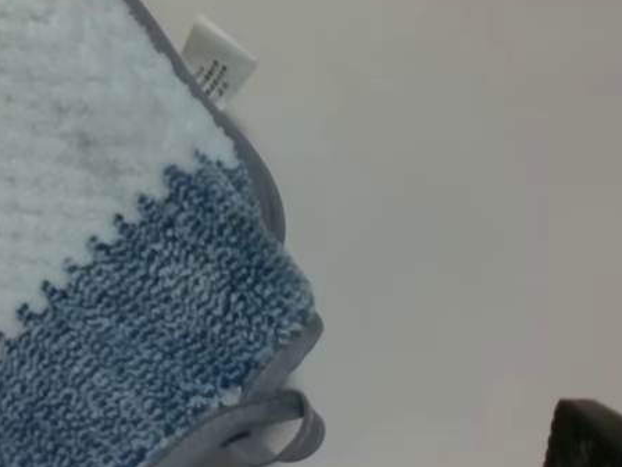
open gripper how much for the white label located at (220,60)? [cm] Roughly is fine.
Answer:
About 2cm, judging by the image.
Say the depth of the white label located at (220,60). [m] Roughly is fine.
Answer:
Depth: 0.23m.
